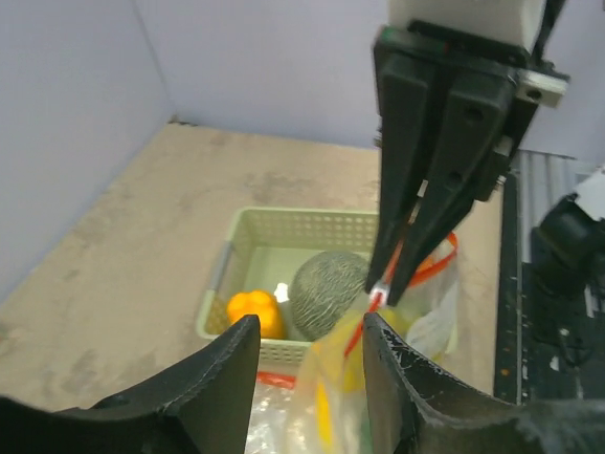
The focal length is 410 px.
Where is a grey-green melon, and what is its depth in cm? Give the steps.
Pixel: (326, 284)
Edges: (295, 325), (350, 253)
Size in pixels = sqrt((350 - 295)**2 + (325 - 253)**2) = 91 px
Real size ~ 10.6 cm
Distance from the camera = focal length * real size / size in pixels = 410 * 10.6 / 91 = 47.8 cm
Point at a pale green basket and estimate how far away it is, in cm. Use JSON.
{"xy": [268, 244], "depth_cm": 63.9}
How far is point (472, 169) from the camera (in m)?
0.175
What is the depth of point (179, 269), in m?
0.628
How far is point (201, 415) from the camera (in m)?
0.079
